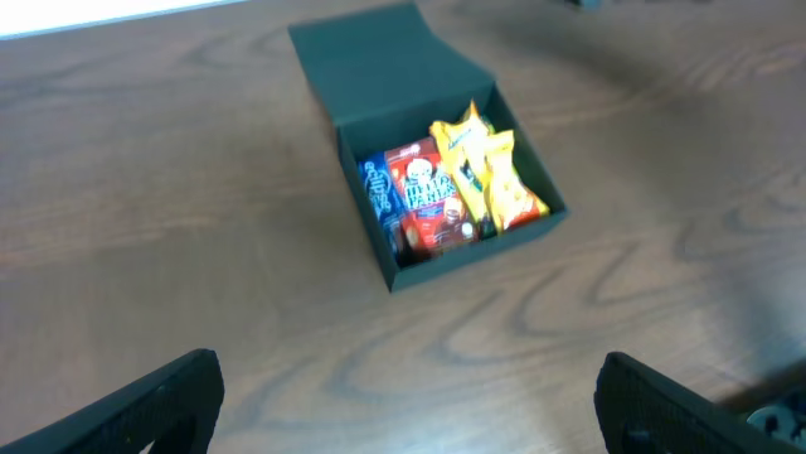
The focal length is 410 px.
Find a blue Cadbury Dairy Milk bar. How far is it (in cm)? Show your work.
Pixel: (373, 170)
Edge pixels: (369, 157), (402, 247)
Apparent span = sqrt((402 - 369)^2 + (247 - 157)^2) = 96 px
Physical span: about 10.7 cm
Distance = focal length * physical span / apparent span = 410 * 10.7 / 96 = 45.7 cm
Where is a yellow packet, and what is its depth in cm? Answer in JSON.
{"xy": [516, 207], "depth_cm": 44.6}
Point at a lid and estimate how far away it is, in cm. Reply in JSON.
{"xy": [379, 64], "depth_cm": 53.6}
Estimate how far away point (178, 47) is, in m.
0.56
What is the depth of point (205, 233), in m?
0.47
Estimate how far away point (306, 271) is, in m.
0.46
